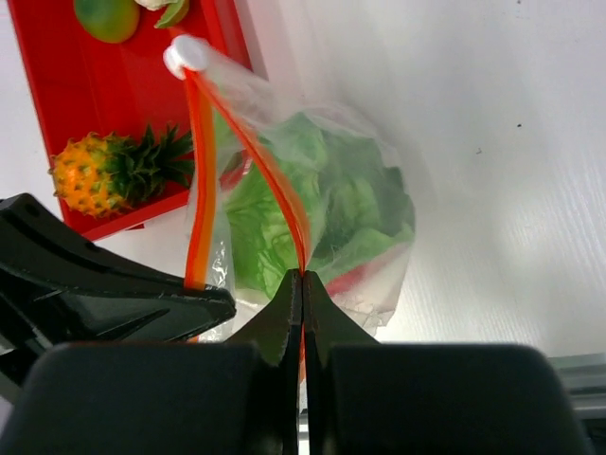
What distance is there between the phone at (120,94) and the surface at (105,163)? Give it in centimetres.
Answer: not visible
